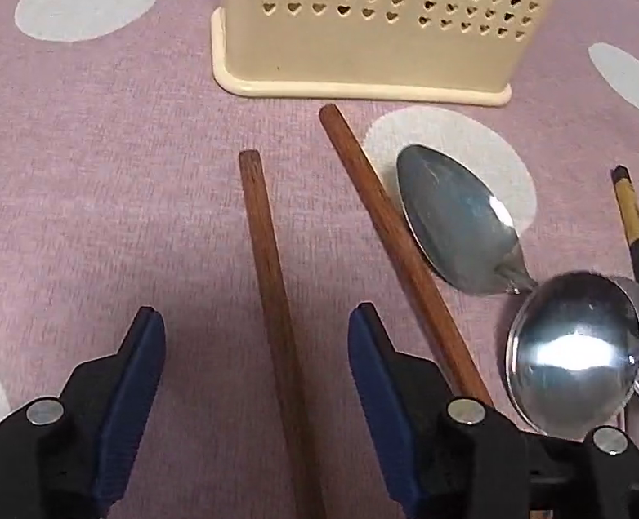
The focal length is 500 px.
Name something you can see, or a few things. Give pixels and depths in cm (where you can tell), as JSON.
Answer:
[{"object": "pink dotted tablecloth", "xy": [11, 148], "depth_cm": 14.7}, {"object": "gold band", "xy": [634, 230]}]

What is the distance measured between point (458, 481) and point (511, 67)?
17.6 cm

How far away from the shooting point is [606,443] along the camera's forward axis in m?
0.074

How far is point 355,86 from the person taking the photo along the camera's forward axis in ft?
0.615

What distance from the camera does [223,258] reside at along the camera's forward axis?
0.473 feet

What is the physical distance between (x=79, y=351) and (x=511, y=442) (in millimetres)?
105

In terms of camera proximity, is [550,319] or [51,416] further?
[550,319]

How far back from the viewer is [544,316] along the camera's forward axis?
0.443 ft

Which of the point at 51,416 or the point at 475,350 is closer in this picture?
the point at 51,416

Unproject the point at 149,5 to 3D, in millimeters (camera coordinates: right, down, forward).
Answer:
(-78, -118, 203)

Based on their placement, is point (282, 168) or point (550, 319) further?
point (282, 168)

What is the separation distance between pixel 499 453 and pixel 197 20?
0.674 ft

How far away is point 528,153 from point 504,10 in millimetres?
61

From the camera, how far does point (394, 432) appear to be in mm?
87

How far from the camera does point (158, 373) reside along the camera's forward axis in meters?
0.112

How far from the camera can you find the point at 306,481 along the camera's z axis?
0.117 meters

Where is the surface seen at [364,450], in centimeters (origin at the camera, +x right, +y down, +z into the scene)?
(1.3, 5.0, 12.4)

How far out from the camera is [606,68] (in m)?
0.257
